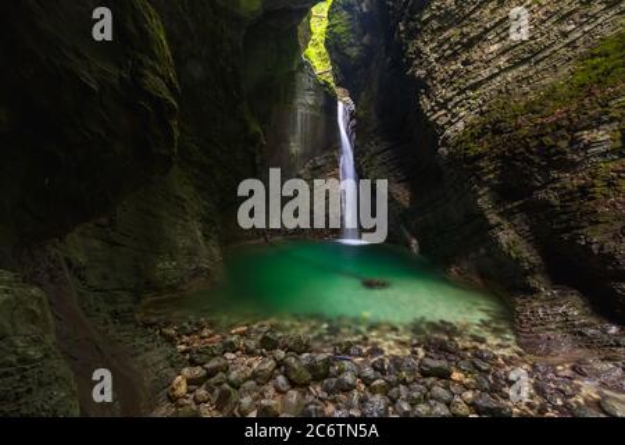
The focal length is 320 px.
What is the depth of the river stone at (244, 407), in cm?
478.9
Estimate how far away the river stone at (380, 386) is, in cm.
529.7
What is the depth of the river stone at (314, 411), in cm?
473.8
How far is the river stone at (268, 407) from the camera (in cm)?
469.9
